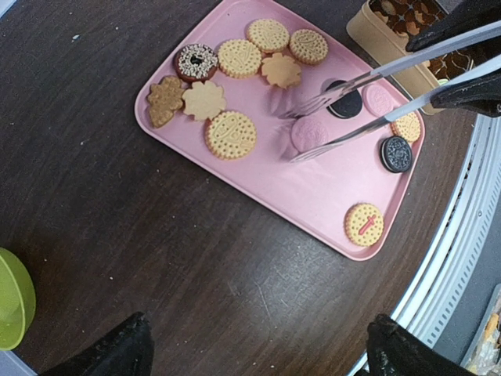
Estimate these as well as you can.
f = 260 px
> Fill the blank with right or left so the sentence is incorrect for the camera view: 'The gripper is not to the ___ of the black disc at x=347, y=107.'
left
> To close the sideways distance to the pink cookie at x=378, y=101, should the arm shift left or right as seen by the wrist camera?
right
